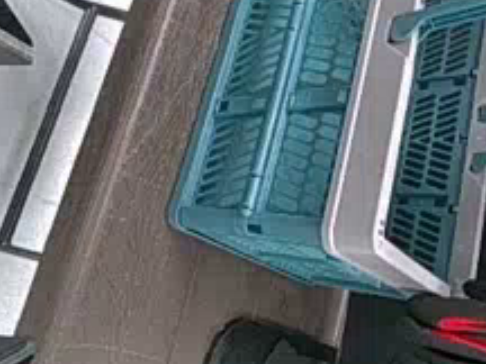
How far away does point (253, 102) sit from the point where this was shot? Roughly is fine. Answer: approx. 32 cm
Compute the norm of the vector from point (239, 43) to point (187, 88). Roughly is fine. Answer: approx. 5 cm
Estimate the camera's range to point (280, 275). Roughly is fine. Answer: approx. 43 cm
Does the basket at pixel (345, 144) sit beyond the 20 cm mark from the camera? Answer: yes
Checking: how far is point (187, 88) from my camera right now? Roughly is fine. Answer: approx. 34 cm
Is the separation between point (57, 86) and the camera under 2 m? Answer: yes
